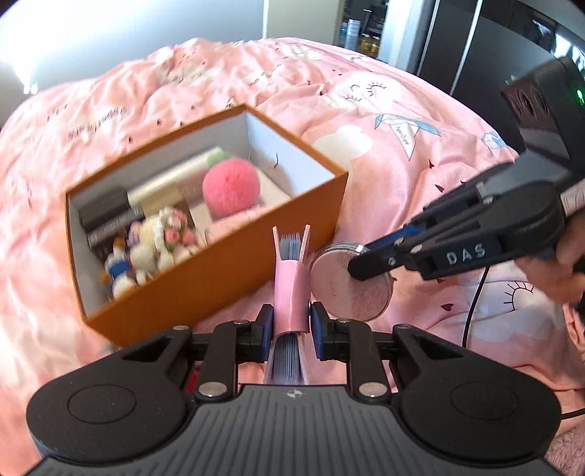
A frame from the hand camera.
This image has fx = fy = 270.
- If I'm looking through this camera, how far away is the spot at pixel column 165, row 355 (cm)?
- 7.3 cm
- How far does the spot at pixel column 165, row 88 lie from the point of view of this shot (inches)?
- 24.1 in
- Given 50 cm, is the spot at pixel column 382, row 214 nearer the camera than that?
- yes
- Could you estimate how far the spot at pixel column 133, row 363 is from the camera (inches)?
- 2.5 in
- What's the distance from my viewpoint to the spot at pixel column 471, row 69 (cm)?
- 126.4 cm
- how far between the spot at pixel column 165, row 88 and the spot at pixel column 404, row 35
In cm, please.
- 192.2 cm
